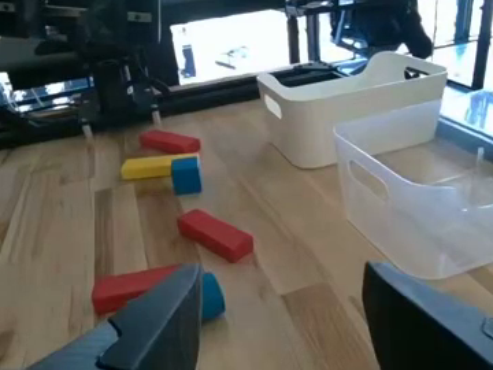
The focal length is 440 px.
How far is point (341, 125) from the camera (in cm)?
46.9
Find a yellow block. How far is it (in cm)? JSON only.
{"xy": [147, 167], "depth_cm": 51.5}
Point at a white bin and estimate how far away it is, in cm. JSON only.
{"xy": [448, 221], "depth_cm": 29.2}
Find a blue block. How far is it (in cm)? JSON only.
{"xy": [184, 166], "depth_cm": 47.4}
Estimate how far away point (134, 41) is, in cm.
51.8
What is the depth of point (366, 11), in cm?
238.7
